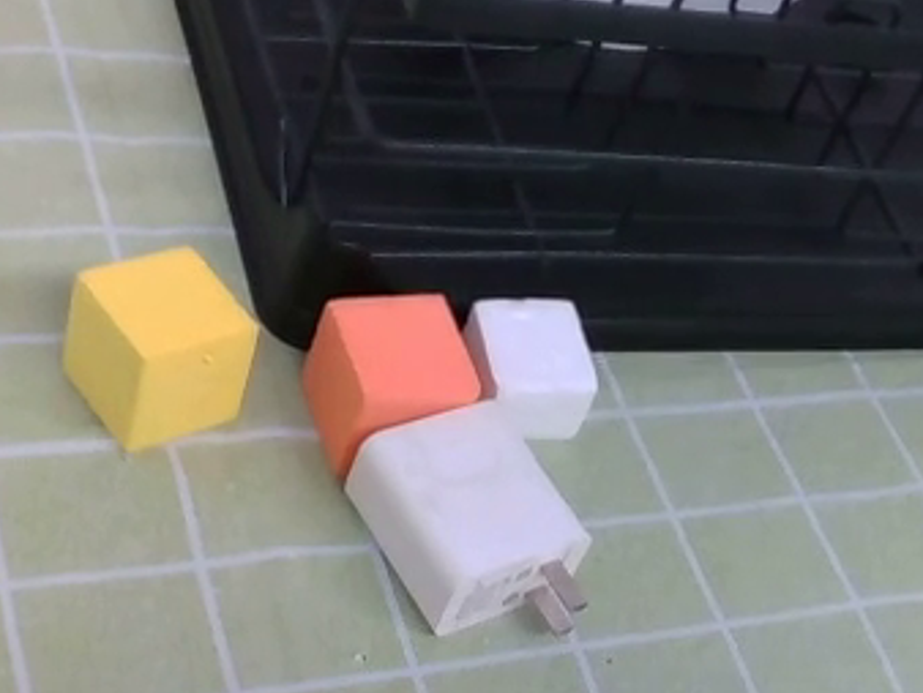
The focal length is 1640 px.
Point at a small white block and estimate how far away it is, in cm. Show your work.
Position in the image: (525, 342)
Edge pixels: (476, 369), (593, 369)
Apparent size = 593 - 476 = 117 px
Physical size ≈ 3.6 cm
Depth = focal length * physical size / apparent size = 1640 * 3.6 / 117 = 50.5 cm
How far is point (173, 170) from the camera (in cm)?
53.0
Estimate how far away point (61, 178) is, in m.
0.511
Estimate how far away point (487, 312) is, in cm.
48.9
